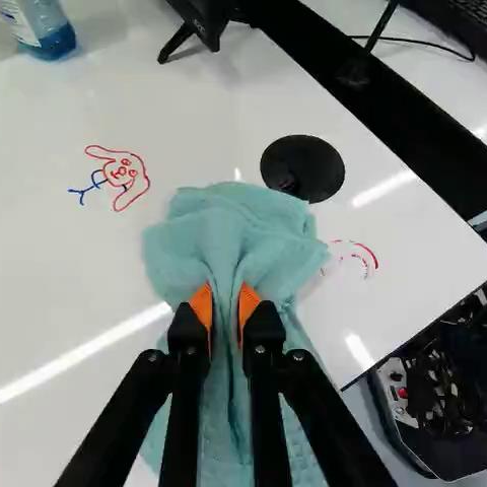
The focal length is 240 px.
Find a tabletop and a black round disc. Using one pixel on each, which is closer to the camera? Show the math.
Tabletop: at (20, 285), depth: about 22.5 cm
Black round disc: at (302, 167), depth: about 25.8 cm
Depths: 22.5 < 25.8
Closer to the camera: tabletop
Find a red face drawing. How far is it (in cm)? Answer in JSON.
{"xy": [121, 175], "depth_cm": 26.5}
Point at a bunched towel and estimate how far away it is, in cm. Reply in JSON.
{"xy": [233, 228], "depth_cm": 19.9}
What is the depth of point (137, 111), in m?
0.297
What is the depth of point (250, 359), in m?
0.123
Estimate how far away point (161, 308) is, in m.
0.214
